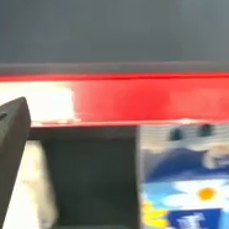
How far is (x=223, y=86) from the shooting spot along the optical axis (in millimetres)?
294

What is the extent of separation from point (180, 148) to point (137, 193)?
0.218 metres

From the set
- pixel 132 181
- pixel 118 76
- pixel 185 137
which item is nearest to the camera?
pixel 118 76

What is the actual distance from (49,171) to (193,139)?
1.074 feet

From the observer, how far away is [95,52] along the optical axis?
1.035 ft

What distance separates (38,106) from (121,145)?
47.2cm

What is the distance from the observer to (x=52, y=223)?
2.158ft

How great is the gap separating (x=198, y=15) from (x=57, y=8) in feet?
0.404

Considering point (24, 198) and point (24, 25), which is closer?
point (24, 25)

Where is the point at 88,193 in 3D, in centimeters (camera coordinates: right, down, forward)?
(-4.4, 13.9, 70.3)

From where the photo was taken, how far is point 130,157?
2.455ft

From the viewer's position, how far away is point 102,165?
2.421 feet

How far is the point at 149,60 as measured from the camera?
0.308m

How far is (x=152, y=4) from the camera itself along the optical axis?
0.359 meters

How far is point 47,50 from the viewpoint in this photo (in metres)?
0.317

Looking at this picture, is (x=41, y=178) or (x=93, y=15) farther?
(x=41, y=178)

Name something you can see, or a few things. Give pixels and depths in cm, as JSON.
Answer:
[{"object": "white bag", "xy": [20, 213], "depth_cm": 51.2}, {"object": "blue-white box", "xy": [190, 199], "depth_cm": 50.4}]

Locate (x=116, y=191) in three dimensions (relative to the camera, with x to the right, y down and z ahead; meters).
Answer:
(0.005, 0.135, 0.702)
